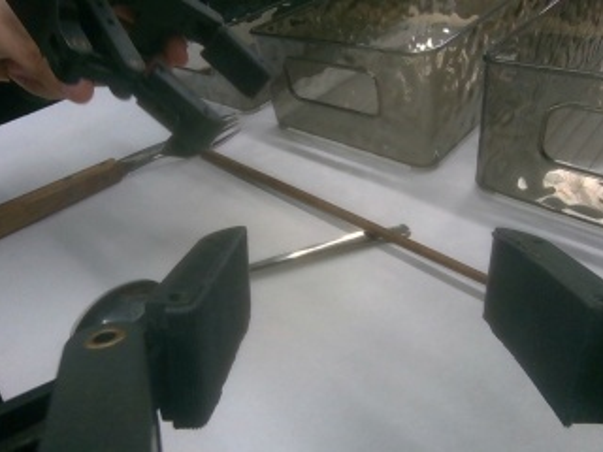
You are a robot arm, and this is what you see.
The real-world distance between the spot at (541, 292) and the spot at (513, 388) is approximately 94 millimetres.
The range from the camera to the spot at (377, 379) is 164 millimetres.
Of the spot at (513, 388) and the spot at (115, 78), nearest the camera position is the spot at (513, 388).
From the spot at (590, 398) to the spot at (377, 379) it is 104 millimetres.
Seen from the camera, the spot at (541, 292) lies at a depth of 77 millimetres.
The spot at (441, 93) has a depth from the camera of 233 millimetres.
The estimated depth of the spot at (36, 315) from the camera is 236 millimetres.
Between the spot at (115, 78) and the spot at (36, 315), the distance is 140 millimetres.
